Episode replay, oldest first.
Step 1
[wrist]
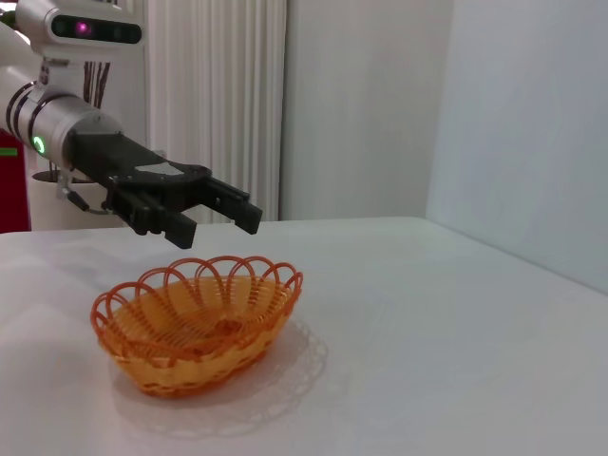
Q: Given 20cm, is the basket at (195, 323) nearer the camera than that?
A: no
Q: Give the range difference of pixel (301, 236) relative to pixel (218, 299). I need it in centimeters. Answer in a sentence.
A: From the viewpoint, pixel (301, 236) is farther than pixel (218, 299) by approximately 30.3cm.
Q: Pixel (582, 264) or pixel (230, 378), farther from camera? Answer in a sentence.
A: In this photo, of pixel (582, 264) and pixel (230, 378), the more distant one is pixel (582, 264).
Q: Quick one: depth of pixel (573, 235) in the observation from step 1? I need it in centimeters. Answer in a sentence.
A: Pixel (573, 235) in the observation from step 1 appears at a camera distance of 67.4cm.
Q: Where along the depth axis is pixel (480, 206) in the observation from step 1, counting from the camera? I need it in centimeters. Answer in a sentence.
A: The camera is separated from pixel (480, 206) in the observation from step 1 by 81.5cm.
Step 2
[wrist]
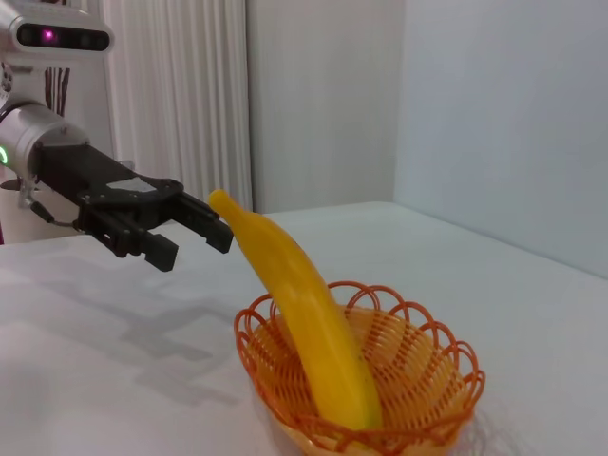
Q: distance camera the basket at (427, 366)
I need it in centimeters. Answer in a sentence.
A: The distance between the lens and the basket at (427, 366) is 37.7cm.
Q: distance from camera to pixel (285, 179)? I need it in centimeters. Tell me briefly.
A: Pixel (285, 179) has a depth from the camera of 169.4cm.
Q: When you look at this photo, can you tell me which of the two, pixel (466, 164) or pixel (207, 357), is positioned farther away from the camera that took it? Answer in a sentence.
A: Between pixel (466, 164) and pixel (207, 357), the object deeper in the scene is pixel (466, 164).
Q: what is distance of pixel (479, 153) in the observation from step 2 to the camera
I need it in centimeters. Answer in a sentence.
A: Pixel (479, 153) in the observation from step 2 is at a depth of 75.3cm.
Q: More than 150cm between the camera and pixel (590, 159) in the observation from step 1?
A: no
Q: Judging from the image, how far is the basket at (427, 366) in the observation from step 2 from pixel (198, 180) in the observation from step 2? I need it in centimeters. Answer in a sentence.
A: The actual distance between the basket at (427, 366) in the observation from step 2 and pixel (198, 180) in the observation from step 2 is close to 151.1cm.
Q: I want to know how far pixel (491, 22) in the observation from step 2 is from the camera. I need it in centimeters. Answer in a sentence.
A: The z-distance from the camera to pixel (491, 22) in the observation from step 2 is 71.0cm.
